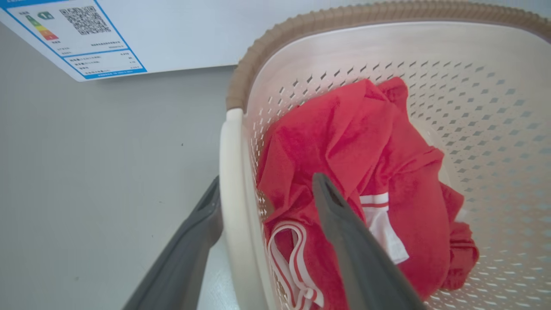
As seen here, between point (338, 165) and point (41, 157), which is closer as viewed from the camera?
point (338, 165)

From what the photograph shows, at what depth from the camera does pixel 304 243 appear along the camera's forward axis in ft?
0.576

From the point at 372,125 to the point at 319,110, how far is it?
1.80 inches

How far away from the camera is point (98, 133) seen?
231mm

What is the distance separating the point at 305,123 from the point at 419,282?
159 mm

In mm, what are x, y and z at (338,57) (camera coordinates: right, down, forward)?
(49, -68, 154)

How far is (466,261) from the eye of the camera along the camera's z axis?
0.181 metres

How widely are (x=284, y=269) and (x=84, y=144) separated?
250 millimetres

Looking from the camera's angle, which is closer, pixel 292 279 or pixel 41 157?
pixel 292 279

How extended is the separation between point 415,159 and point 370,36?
0.339 feet

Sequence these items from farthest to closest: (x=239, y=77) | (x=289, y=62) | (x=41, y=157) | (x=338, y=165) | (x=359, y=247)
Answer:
(x=41, y=157)
(x=338, y=165)
(x=289, y=62)
(x=239, y=77)
(x=359, y=247)

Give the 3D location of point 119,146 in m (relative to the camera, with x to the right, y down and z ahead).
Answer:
(-0.173, -0.001, 0.229)

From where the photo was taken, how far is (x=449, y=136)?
247 mm

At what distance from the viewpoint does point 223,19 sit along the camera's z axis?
0.178 m

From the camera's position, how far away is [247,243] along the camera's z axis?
0.075m

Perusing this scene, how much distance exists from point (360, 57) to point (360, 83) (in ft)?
0.083

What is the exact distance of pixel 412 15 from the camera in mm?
133

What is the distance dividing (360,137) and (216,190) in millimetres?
129

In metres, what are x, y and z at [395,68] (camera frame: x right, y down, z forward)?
(0.107, -0.070, 0.181)

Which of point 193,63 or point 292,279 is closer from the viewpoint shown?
point 292,279

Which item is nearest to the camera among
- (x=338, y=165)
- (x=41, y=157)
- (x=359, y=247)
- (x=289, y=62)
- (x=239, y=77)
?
(x=359, y=247)

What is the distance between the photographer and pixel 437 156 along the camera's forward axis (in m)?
0.171

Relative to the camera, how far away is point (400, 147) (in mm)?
171
